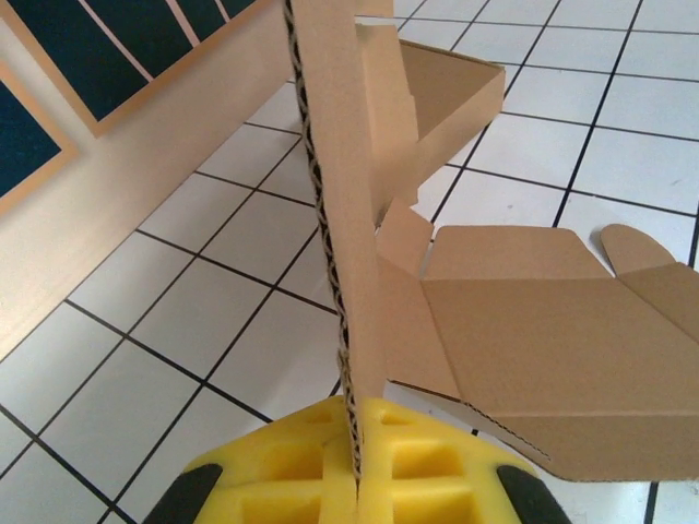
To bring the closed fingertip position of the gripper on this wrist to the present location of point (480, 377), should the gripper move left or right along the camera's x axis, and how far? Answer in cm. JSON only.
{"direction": "right", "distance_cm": 8.2}

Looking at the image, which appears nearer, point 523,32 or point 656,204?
point 656,204

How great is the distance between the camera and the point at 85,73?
387mm

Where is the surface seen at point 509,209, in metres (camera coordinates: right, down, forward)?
(0.148, -0.050, 0.393)

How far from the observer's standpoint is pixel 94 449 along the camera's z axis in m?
0.326

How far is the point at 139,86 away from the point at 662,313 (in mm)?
500

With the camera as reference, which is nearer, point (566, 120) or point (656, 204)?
point (656, 204)

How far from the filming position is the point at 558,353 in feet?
0.926

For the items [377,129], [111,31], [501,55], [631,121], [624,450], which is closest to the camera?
[624,450]

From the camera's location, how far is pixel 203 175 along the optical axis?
1.683 feet

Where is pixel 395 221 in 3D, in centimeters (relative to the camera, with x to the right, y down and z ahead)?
(3.9, -3.5, 34.6)

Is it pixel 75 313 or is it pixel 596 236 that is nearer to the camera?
pixel 596 236

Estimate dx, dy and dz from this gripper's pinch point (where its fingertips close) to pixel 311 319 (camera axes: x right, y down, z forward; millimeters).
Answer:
(-31, 12, 268)

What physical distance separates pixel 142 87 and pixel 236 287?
0.756 ft

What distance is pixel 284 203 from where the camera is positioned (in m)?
0.455

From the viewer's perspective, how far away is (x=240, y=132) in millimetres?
555

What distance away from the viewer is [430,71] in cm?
46.5

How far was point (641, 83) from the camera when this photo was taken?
18.32 inches

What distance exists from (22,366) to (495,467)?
45.8 centimetres

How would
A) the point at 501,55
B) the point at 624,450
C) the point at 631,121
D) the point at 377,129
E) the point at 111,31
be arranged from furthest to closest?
the point at 501,55, the point at 631,121, the point at 111,31, the point at 377,129, the point at 624,450

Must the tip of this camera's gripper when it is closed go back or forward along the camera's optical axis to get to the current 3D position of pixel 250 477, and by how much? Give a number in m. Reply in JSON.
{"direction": "back", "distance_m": 0.030}

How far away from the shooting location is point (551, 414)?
9.93 inches

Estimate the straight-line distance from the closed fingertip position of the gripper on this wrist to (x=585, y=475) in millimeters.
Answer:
215

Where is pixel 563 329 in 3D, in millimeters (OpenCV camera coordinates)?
(149, 45, 296)

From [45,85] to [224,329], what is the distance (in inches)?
10.10

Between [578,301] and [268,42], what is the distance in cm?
48.6

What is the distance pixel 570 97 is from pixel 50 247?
55.8cm
